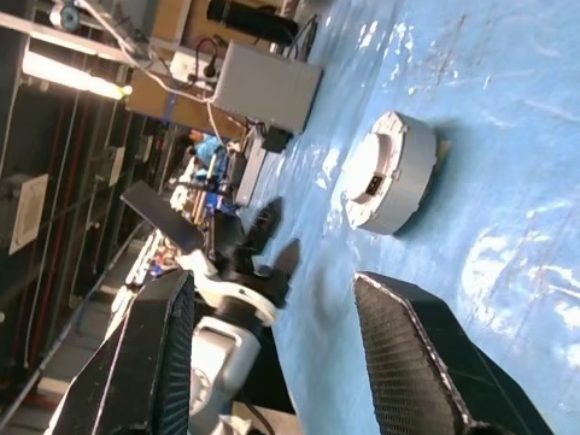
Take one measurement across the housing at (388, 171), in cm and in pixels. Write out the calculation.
Actual span ≈ 8.4 cm
Edge pixels: (366, 229), (409, 117)
Span in pixels = √((409 - 366)² + (229 - 117)²) = 120 px
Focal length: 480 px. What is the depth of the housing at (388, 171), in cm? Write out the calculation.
Distance from the camera = focal length × actual span / span in pixels = 480 × 8.4 / 120 = 33.6 cm
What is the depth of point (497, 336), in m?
0.23
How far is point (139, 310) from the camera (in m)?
0.08
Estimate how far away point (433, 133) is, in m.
0.33
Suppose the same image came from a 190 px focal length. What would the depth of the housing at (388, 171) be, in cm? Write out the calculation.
Distance from the camera = focal length × actual span / span in pixels = 190 × 8.4 / 120 = 13.3 cm
